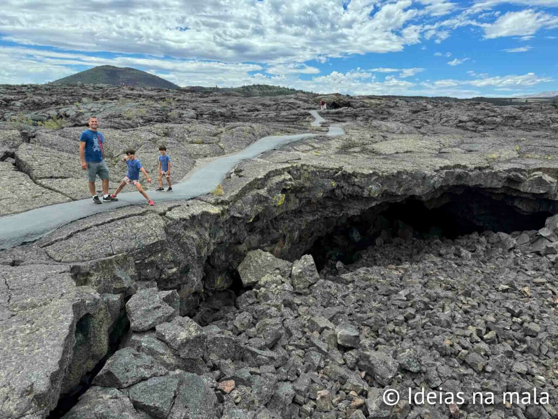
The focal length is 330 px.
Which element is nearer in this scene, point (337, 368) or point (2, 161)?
point (337, 368)

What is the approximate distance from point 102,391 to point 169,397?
1.03 m

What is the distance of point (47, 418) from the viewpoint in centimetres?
520

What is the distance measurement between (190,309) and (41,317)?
5.22 m

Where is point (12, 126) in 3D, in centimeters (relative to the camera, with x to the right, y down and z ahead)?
(-1226, -380, 1534)

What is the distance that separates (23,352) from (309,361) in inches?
223

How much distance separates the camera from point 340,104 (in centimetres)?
4816

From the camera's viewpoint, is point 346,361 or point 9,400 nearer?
point 9,400

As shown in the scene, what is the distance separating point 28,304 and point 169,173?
6.74 m

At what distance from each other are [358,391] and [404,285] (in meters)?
6.15

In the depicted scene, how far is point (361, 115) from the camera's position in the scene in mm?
35688

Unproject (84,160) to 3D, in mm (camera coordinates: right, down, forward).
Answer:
(-5252, -1318, 9000)

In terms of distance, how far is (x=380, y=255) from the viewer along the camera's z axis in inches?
659

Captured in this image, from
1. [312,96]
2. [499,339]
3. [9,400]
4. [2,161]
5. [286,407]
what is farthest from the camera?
[312,96]

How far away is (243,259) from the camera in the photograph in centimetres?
1240

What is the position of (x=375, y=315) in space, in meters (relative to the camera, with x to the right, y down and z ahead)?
(2.92, 3.20, 10.09)

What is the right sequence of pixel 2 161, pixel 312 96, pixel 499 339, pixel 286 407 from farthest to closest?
pixel 312 96
pixel 2 161
pixel 499 339
pixel 286 407

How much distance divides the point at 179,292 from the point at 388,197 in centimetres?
1060

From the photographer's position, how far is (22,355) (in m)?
4.41

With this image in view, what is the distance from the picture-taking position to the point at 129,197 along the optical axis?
10.2 meters

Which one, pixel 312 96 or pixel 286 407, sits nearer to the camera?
pixel 286 407

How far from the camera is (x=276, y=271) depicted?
1159cm

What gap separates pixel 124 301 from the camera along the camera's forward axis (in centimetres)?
736
